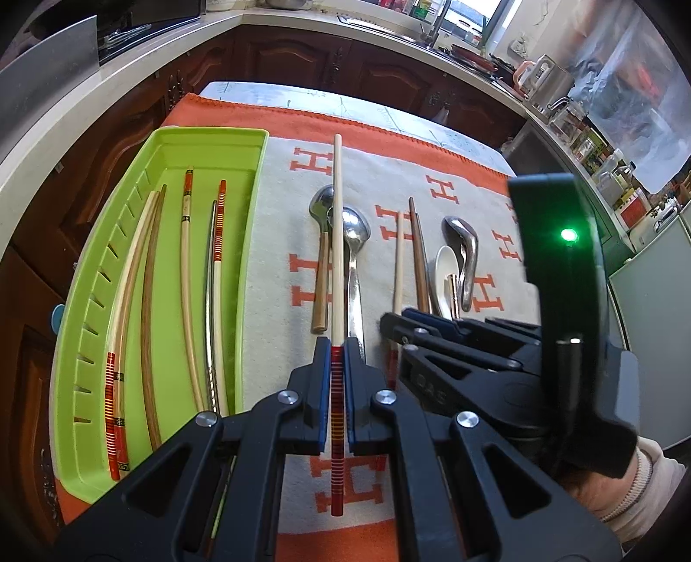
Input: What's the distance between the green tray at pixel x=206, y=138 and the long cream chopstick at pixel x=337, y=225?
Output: about 173 mm
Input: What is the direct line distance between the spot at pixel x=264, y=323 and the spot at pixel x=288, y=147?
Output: about 210 mm
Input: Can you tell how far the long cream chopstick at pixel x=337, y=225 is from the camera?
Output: about 148 mm
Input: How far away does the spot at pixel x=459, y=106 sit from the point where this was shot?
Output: about 764 mm
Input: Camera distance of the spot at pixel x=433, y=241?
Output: about 270 mm
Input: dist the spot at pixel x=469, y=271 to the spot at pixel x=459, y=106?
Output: about 867 mm
